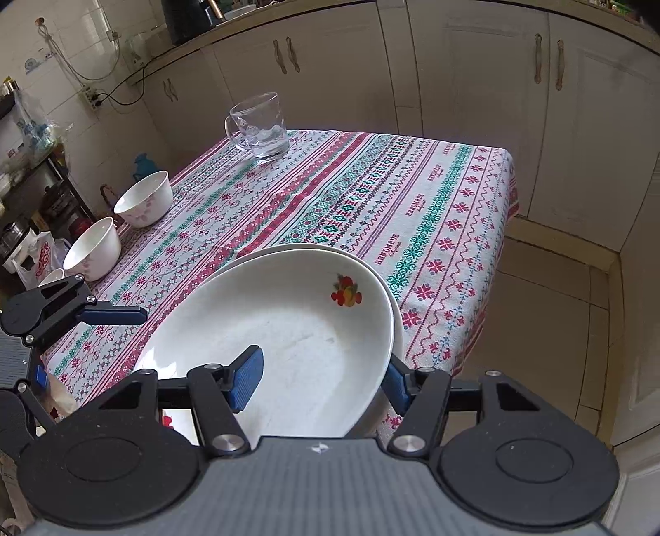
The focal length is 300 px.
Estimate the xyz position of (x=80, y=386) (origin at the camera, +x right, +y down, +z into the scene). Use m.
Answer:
(-0.278, 0.118, 0.264)

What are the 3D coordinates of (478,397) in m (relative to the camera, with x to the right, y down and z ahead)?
(0.049, 0.035, 0.082)

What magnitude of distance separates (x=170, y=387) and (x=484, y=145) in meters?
0.98

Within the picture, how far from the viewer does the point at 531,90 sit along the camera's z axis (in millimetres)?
541

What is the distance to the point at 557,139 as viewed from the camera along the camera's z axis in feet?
1.94

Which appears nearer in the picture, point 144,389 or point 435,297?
point 144,389

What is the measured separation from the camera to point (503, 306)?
80.6 cm

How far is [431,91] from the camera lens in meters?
0.73

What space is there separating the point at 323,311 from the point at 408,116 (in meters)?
0.90

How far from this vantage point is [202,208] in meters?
0.43

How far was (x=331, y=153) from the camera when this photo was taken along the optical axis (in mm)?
431

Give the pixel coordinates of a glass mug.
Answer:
(259, 126)

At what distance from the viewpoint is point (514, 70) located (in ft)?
1.74

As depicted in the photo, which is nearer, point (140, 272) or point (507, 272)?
point (140, 272)

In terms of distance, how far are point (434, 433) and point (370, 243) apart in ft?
0.79

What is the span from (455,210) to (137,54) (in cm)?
198.6

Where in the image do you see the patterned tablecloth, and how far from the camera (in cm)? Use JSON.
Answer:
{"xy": [371, 193], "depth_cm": 34.3}

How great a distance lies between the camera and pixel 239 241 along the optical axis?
34.6 cm

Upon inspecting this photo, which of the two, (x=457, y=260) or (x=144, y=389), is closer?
(x=144, y=389)
